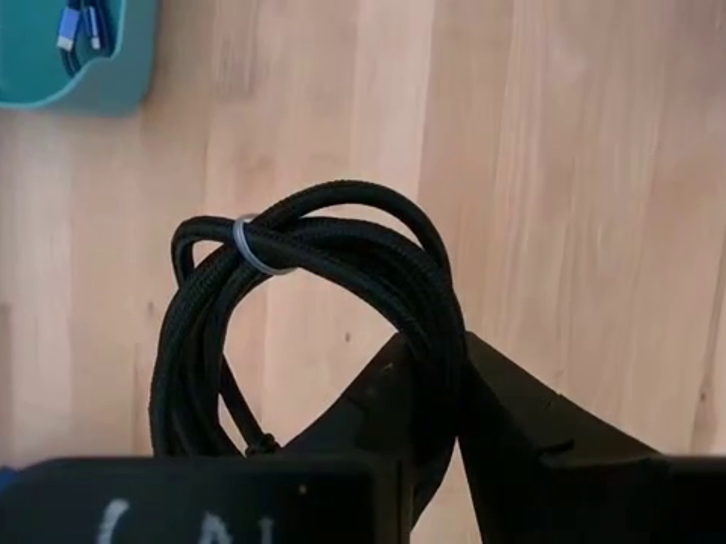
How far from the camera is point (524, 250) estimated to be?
0.297 meters

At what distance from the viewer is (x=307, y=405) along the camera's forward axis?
0.325m

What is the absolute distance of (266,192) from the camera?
31.9 cm

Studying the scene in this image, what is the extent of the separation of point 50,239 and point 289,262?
323 mm

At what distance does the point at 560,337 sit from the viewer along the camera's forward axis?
298mm

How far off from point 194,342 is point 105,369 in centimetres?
28.8

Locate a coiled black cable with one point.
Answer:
[300,324]

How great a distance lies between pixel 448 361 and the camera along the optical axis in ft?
0.292

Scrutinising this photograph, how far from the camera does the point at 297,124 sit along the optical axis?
313mm

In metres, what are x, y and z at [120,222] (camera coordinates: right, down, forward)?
(-0.162, -0.033, 0.335)

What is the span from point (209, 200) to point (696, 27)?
12.31 inches

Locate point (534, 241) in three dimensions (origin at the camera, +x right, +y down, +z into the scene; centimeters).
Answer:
(10.5, -1.9, 29.6)

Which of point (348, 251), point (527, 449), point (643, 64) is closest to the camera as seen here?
point (527, 449)

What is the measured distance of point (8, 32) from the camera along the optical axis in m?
0.333

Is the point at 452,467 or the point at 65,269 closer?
the point at 452,467

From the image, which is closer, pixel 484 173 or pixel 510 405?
pixel 510 405

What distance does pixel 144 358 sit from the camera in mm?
339

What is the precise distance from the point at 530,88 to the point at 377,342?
18.2cm
